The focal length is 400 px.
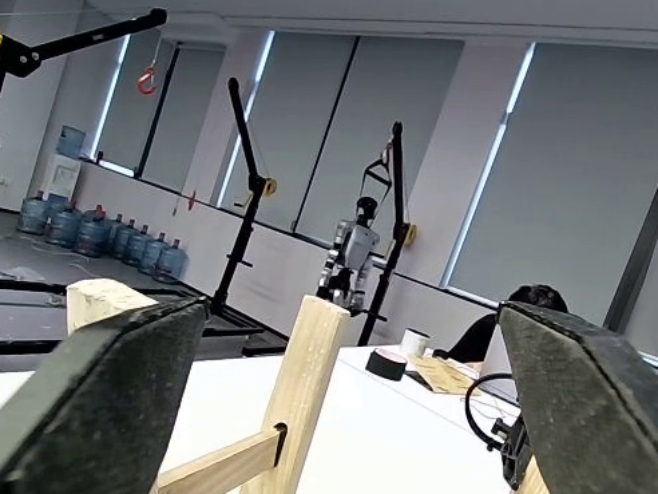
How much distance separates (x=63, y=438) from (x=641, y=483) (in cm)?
7.6

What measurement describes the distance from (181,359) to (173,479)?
0.133 m

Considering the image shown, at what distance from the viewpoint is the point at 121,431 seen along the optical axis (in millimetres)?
67

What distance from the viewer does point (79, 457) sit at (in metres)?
0.057

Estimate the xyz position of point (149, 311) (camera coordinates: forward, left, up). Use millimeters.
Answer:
(81, 35, -13)

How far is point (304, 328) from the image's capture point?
0.272m

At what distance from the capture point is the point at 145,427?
0.243 feet

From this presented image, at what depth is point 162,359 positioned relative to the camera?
0.081 m

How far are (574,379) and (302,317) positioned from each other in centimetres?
21.9

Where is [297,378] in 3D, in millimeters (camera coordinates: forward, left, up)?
(269, 21, -88)

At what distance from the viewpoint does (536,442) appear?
0.249 ft

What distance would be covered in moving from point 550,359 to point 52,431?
7.9 centimetres

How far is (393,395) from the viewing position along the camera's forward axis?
831 mm

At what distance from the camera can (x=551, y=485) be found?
0.228ft

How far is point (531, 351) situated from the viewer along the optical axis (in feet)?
0.260

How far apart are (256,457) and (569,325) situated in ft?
0.731

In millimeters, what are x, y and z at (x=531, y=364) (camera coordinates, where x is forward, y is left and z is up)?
(79, -42, -24)

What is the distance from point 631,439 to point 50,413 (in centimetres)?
7.7
